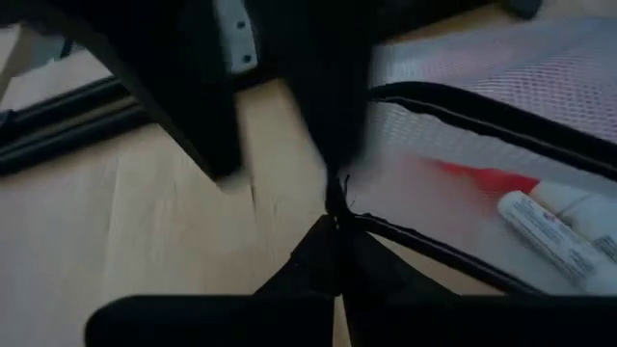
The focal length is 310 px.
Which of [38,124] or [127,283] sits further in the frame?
[38,124]

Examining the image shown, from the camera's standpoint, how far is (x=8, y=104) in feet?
1.31

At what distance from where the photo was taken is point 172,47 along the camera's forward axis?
0.285ft

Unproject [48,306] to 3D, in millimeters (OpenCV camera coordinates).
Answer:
(-203, 100, 239)

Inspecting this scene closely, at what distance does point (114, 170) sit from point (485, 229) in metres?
0.31

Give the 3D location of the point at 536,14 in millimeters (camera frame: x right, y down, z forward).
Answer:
(190, -136, 260)

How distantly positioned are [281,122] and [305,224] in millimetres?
98

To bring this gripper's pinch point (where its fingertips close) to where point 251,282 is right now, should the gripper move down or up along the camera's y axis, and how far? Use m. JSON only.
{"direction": "down", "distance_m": 0.053}

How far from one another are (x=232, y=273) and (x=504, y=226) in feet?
0.55

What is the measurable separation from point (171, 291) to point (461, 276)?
0.19 metres

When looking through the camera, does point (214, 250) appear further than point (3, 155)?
No

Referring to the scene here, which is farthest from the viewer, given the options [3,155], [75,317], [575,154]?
[3,155]

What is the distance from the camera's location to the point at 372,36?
6.1cm

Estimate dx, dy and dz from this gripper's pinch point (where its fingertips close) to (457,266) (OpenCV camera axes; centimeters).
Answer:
(6.5, 2.7, 5.0)

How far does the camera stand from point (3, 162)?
333mm

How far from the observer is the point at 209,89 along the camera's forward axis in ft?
0.30

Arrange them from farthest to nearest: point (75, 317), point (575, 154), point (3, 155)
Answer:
point (3, 155), point (75, 317), point (575, 154)

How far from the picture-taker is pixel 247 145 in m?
0.27

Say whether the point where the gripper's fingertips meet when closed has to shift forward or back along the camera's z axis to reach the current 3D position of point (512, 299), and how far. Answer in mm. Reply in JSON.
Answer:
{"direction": "back", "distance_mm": 74}

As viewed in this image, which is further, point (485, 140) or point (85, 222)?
point (85, 222)

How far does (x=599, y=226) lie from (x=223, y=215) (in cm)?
22.5

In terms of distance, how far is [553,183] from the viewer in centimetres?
16.0

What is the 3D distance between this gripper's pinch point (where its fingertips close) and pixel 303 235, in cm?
11.1

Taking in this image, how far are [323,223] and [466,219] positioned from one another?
0.10 metres

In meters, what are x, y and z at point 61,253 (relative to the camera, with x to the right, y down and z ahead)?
(-0.212, 0.065, 0.262)

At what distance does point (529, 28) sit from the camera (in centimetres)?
23.6

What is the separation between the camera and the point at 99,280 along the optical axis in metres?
0.24
